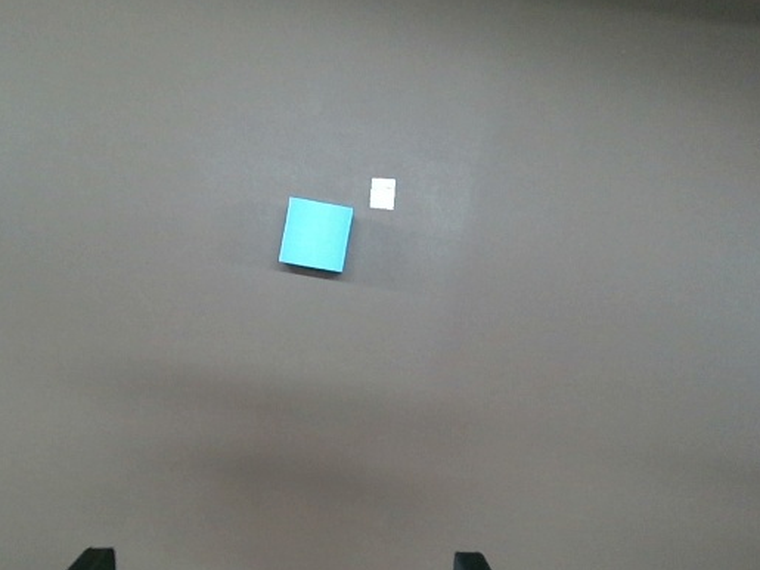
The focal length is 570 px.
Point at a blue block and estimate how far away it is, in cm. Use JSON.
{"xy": [316, 229], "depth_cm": 56.4}
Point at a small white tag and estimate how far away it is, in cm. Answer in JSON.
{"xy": [382, 188], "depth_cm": 57.6}
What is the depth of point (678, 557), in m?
0.635
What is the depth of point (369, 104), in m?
0.564
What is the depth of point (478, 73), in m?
0.557
